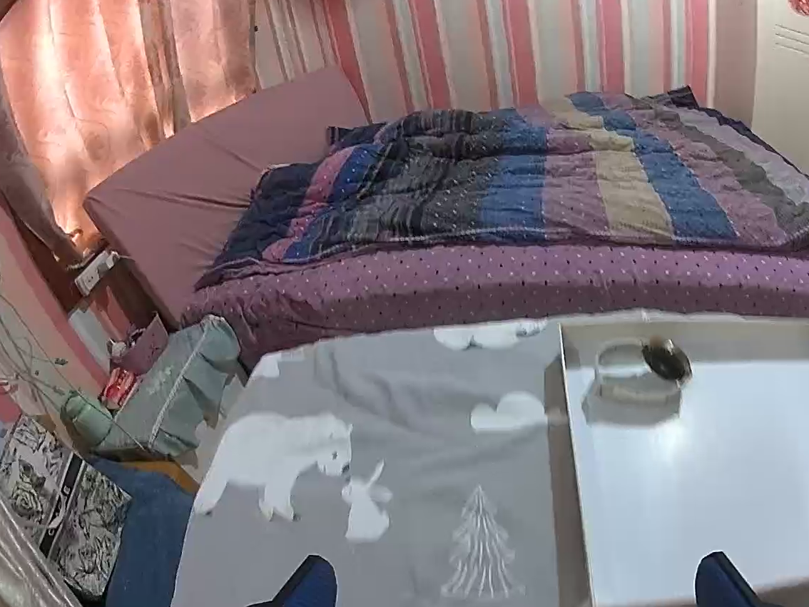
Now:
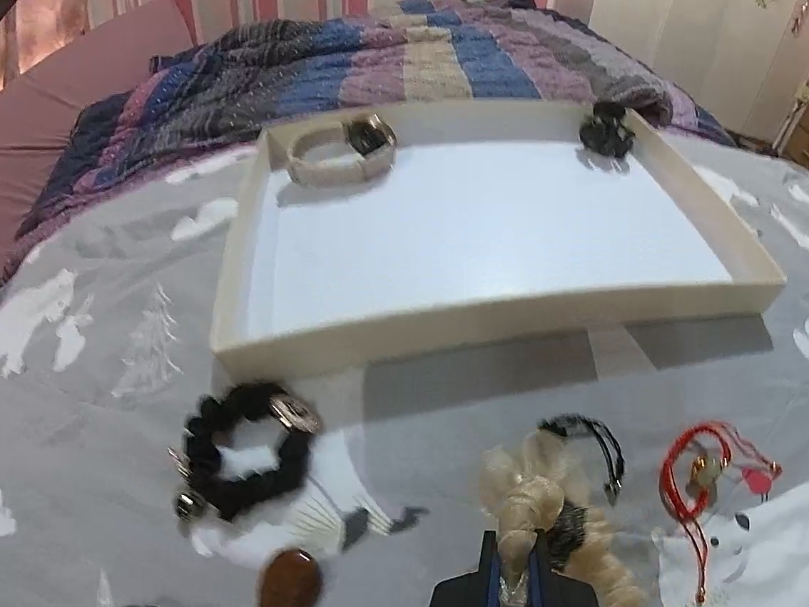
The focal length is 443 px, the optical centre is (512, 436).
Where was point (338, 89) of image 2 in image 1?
[540, 203]
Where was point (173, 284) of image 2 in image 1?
[491, 490]
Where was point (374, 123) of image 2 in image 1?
[670, 347]
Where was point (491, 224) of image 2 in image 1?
[770, 471]
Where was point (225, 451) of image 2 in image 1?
out of view
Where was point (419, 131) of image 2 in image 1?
[695, 346]
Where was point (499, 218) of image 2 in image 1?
[775, 465]
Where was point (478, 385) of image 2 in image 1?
out of view
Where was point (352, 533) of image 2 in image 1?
out of view
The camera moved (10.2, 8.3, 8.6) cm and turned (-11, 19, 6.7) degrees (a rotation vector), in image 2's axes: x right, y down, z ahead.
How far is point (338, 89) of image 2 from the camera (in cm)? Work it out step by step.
In image 1: (540, 203)
Lens distortion: too large to triangulate
Depth by eye ≈ 77.7 cm
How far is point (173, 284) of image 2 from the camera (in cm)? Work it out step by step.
In image 1: (491, 490)
Lens distortion: too large to triangulate
Depth by eye ≈ 20.9 cm
